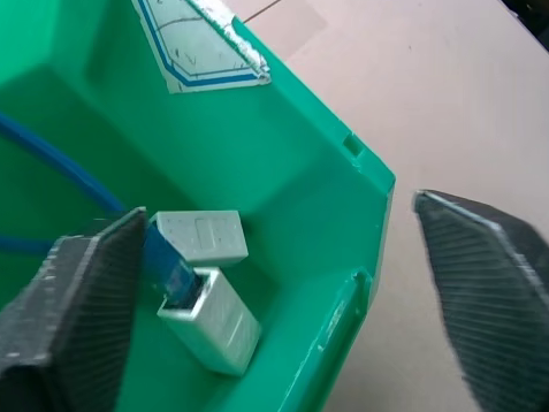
Where in the image can you see any white coupler? Write "unknown" for anything that's not in the picture.
[213, 319]
